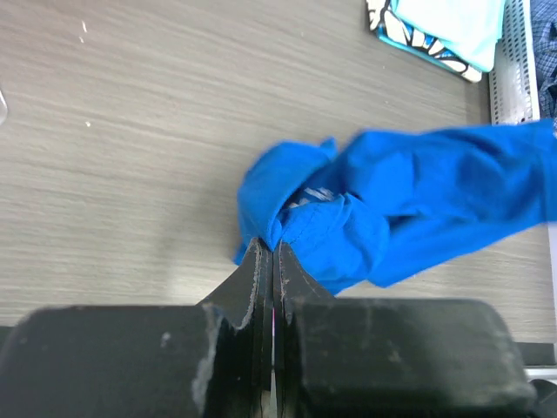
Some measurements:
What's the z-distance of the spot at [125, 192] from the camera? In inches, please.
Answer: About 15.0 inches.
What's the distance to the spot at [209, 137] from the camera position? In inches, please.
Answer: That's 16.9 inches.
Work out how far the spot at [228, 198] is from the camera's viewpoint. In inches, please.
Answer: It's about 16.8 inches away.
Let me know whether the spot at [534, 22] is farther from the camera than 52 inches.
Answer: No
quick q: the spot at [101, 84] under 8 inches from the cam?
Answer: No
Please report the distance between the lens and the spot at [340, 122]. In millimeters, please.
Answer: I'd say 515 millimeters.
